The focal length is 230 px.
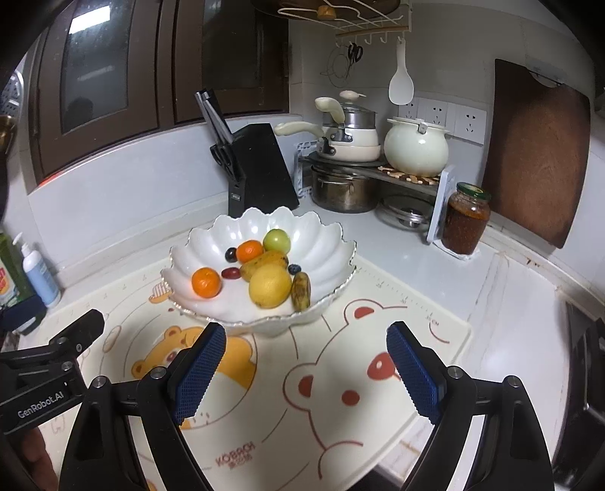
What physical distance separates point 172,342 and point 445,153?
62.0 cm

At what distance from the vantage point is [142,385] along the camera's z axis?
5.9 centimetres

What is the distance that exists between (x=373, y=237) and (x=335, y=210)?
0.475ft

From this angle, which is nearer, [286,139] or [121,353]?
[121,353]

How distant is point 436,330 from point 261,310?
0.25 metres

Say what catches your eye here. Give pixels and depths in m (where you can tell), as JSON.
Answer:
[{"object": "white scalloped bowl", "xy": [321, 242], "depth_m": 0.401}, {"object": "black knife block", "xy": [261, 170], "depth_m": 0.481}, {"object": "lemon", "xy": [269, 285], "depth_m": 0.289}, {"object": "green fruit", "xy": [277, 241], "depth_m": 0.391}, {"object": "sauce jar", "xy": [466, 219], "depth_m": 0.387}, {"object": "brownish fruit", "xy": [265, 261]}]

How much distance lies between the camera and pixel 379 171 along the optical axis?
0.49 metres

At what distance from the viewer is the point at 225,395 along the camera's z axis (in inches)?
8.48

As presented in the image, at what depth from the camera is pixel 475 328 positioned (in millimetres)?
277

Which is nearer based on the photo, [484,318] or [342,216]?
[484,318]

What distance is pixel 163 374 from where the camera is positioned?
0.222 ft

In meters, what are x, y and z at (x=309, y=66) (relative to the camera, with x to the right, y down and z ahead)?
(0.012, -0.578, 0.521)

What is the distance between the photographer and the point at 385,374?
0.24 m

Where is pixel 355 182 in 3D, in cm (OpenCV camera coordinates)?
(12.0, -18.9, 53.9)

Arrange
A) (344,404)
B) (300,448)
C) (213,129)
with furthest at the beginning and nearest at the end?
(213,129) > (344,404) > (300,448)

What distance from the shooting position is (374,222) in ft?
1.82

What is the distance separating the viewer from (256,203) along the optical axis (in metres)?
0.51

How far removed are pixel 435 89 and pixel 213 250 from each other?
0.66m
